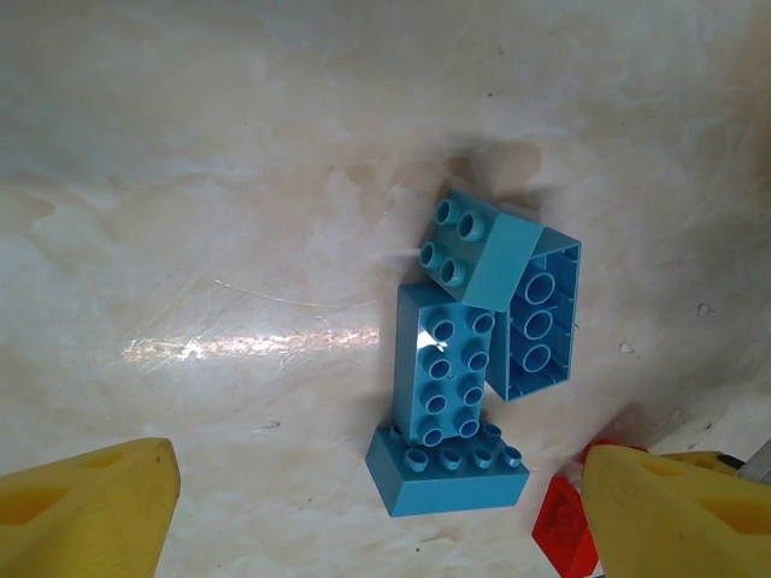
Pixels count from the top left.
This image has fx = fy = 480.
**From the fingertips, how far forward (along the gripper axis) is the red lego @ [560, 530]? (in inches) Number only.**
4.3

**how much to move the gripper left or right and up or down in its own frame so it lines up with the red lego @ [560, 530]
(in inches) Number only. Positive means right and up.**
4.0, -6.4

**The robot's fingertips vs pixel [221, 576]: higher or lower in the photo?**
higher

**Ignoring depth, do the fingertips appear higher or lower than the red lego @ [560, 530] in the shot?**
higher

